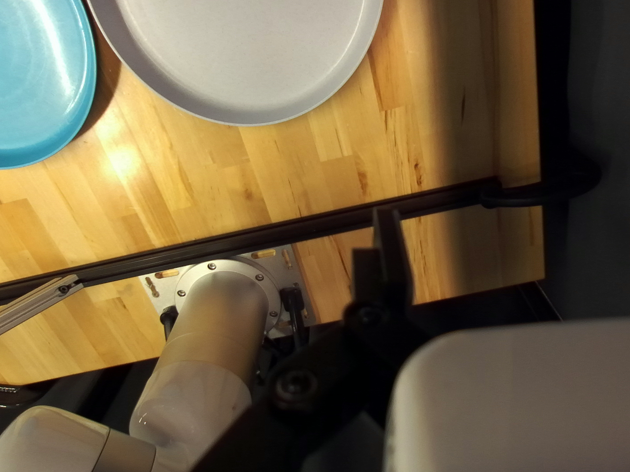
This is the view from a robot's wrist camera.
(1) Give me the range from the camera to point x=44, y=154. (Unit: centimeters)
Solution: 47.0 cm
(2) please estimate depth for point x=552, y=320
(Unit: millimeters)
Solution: 737 mm
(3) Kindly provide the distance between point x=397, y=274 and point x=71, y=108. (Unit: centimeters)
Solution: 45.3 cm
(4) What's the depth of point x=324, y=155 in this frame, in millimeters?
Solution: 484 mm
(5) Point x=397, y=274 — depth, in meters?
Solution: 0.110 m
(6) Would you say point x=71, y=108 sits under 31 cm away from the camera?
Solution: no
